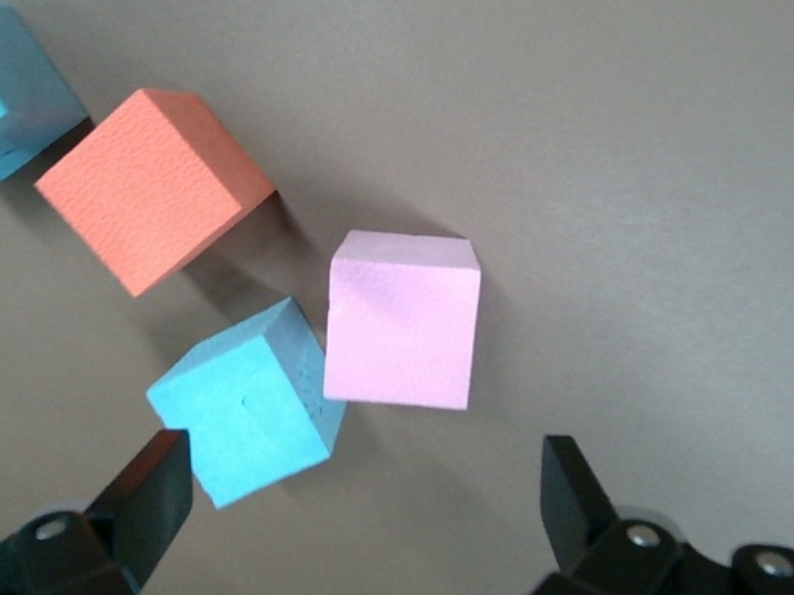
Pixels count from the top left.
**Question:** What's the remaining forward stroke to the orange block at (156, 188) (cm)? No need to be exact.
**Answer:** 8 centimeters.

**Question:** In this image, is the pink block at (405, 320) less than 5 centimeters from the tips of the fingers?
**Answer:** No.

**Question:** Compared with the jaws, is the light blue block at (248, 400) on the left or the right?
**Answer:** Left.

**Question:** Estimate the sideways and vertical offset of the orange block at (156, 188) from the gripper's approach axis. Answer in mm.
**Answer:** Left 87 millimeters, then up 76 millimeters.

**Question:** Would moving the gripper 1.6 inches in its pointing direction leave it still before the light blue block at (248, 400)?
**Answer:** Yes.

